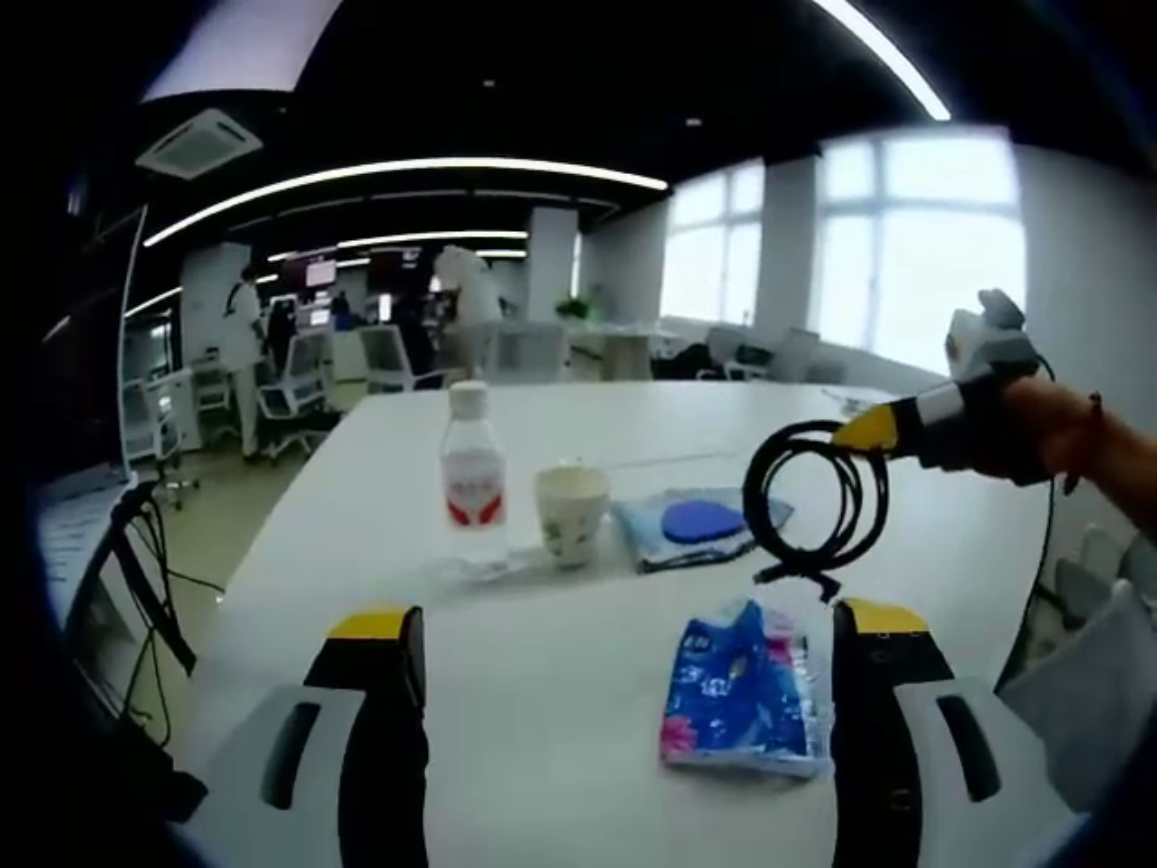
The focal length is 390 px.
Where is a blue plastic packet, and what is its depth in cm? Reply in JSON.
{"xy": [742, 709], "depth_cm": 19.6}
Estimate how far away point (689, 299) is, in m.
4.100
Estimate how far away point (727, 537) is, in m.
0.413
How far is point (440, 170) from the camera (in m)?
3.558
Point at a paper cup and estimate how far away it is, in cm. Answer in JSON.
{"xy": [572, 492], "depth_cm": 35.4}
